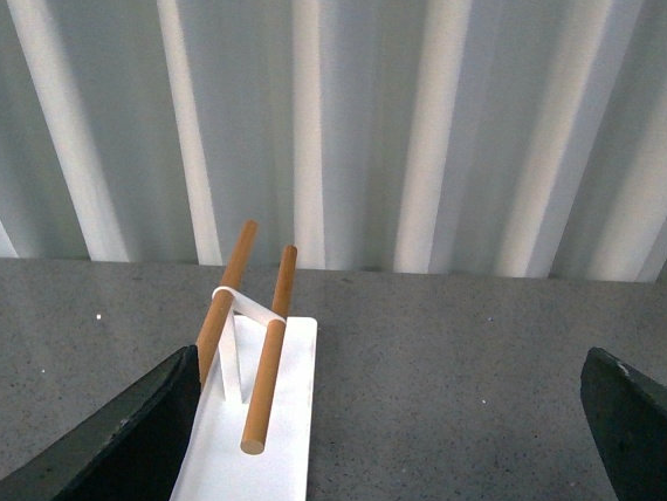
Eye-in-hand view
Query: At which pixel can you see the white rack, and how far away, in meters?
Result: (232, 361), 0.418 meters
